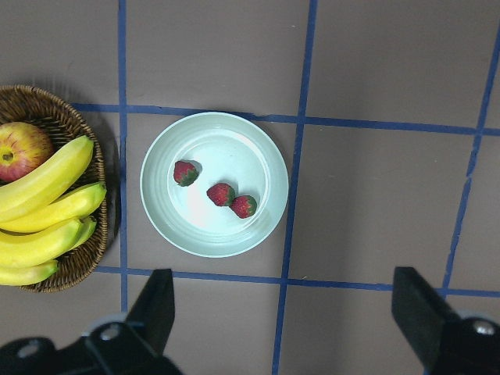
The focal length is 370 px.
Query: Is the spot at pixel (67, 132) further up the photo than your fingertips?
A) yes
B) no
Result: A)
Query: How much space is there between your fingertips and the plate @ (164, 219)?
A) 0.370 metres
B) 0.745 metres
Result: A)
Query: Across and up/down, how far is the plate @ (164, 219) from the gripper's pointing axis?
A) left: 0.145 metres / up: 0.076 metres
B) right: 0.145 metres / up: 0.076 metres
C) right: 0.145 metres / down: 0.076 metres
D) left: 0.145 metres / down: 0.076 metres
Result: D)
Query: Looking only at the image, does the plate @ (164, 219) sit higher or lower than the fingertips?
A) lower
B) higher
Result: B)
